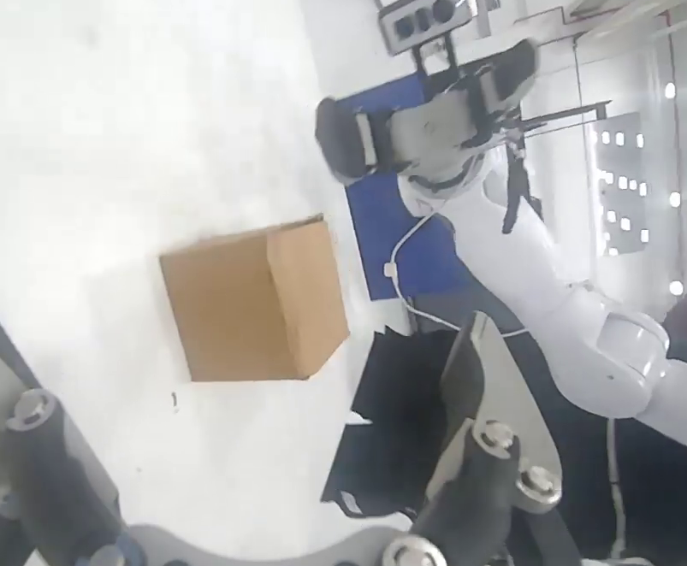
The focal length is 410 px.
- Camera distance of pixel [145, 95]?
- ~241 mm
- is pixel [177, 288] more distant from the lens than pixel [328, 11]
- no
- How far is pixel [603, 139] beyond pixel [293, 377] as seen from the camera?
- ~6085 mm
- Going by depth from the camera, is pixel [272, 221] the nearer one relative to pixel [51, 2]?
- no
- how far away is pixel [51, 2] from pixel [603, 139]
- ~7418 mm
